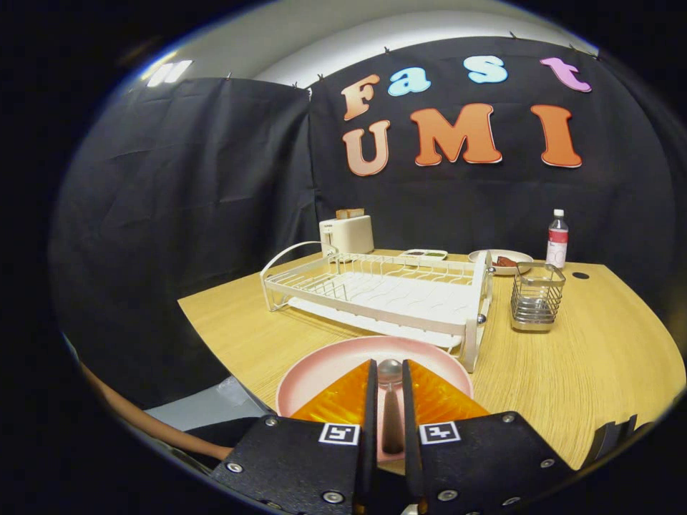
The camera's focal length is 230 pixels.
| the point at (502, 395) observed depth | 160 millimeters |
| range to the point at (272, 247) | 1192 millimeters |
| the point at (232, 333) distance from lens | 386 millimeters |
| the point at (401, 284) or the point at (233, 210) nearer camera | the point at (401, 284) |
| camera depth of the point at (444, 429) | 54 millimeters |
| the point at (244, 382) z distance from camera | 255 millimeters |
| straight-line distance the point at (272, 247) to the point at (232, 333) | 849 millimeters |
